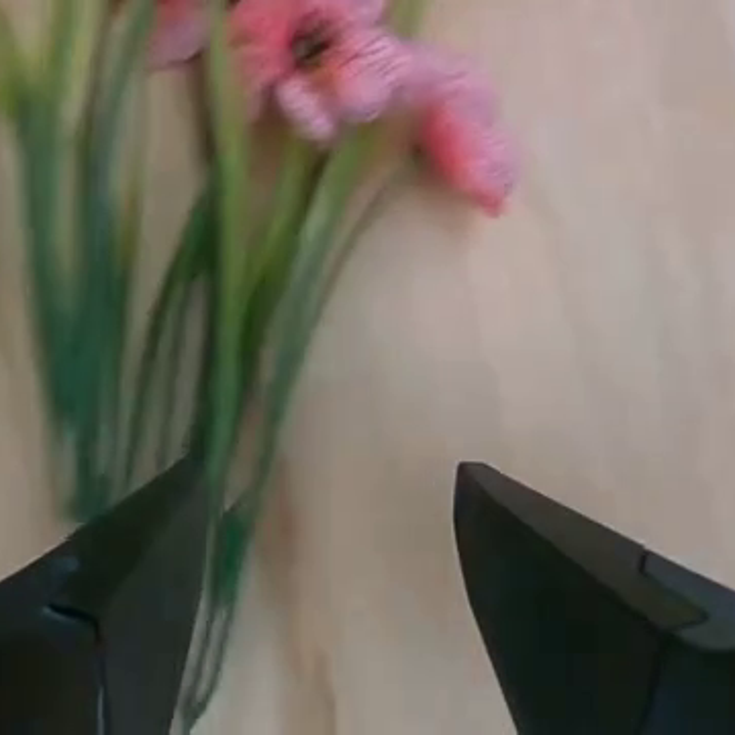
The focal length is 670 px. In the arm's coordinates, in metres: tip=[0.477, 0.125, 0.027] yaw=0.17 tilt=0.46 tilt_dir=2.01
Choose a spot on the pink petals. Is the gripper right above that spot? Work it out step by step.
Pink petals: at (321, 50)
Spot straight below the gripper: (344, 471)
Error right in the picture ≈ -0.004 m
Error up in the picture ≈ 0.084 m
Picture right, in the arm's axes = (cos(yaw), sin(yaw)) = (cos(0.17), sin(0.17)) = (0.986, 0.169)
Picture up, in the arm's axes = (-sin(yaw), cos(yaw)) = (-0.169, 0.986)
Move = error right × picture right + error up × picture up = -0.004 × (0.986, 0.169) + 0.084 × (-0.169, 0.986) = (-0.018, 0.082) m
Goal = tip + move = (0.477, 0.125) + (-0.018, 0.082) = (0.459, 0.207) m
Distance to move = √((-0.018)² + 0.082²) = 0.084 m
Lined up (within 0.02 m)? 0.084 ≥ 0.02, so no
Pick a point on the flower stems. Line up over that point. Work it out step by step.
Flower stems: at (229, 307)
Spot straight below the gripper: (344, 471)
Error right in the picture ≈ -0.024 m
Error up in the picture ≈ 0.033 m
Picture right, in the arm's axes = (cos(yaw), sin(yaw)) = (cos(0.17), sin(0.17)) = (0.986, 0.169)
Picture up, in the arm's axes = (-sin(yaw), cos(yaw)) = (-0.169, 0.986)
Move = error right × picture right + error up × picture up = -0.024 × (0.986, 0.169) + 0.033 × (-0.169, 0.986) = (-0.029, 0.028) m
Goal = tip + move = (0.477, 0.125) + (-0.029, 0.028) = (0.448, 0.153) m
Distance to move = √((-0.029)² + 0.028²) = 0.040 m
Lined up already (within 0.02 m)? 0.040 ≥ 0.02, so no
